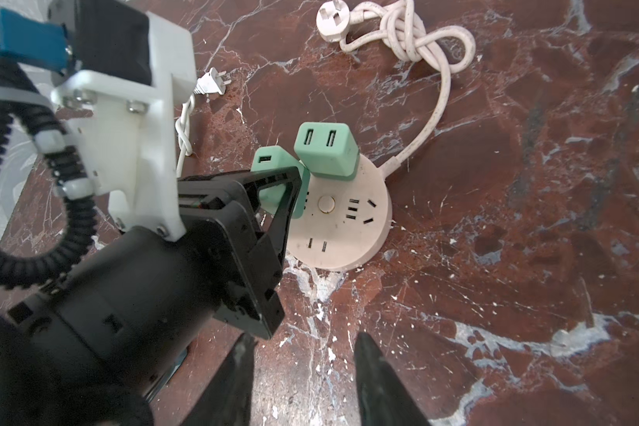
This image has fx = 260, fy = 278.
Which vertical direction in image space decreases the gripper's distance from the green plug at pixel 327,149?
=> up
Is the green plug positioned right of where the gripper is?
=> yes
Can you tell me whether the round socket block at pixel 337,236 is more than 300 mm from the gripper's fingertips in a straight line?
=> no
